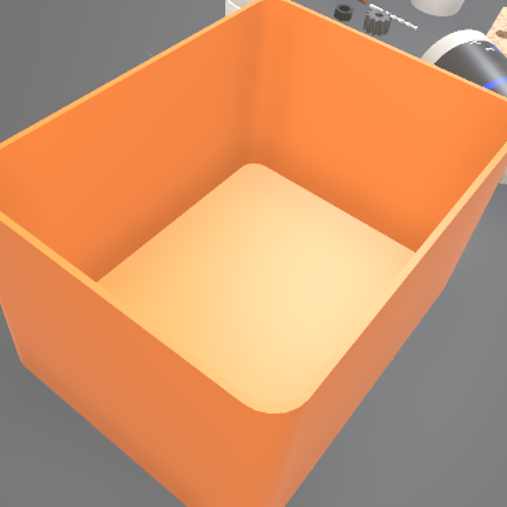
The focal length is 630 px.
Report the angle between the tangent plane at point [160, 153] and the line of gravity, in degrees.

0 deg.

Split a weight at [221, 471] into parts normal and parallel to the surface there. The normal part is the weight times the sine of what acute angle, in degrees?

0 deg.

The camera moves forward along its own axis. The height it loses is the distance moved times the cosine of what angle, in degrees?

41 deg.

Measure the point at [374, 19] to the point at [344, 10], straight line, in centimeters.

4cm.

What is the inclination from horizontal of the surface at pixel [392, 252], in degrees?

0 deg.

